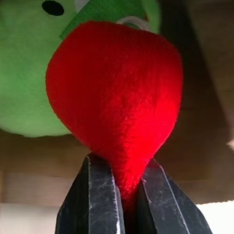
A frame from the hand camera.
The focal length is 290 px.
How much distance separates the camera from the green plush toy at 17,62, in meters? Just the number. 0.121
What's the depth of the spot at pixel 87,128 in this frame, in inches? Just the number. 3.2
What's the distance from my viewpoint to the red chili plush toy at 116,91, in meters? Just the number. 0.078
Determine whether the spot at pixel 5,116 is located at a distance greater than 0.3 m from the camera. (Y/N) N
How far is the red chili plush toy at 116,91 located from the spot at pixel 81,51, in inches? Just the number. 0.7
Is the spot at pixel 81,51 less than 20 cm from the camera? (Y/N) Y
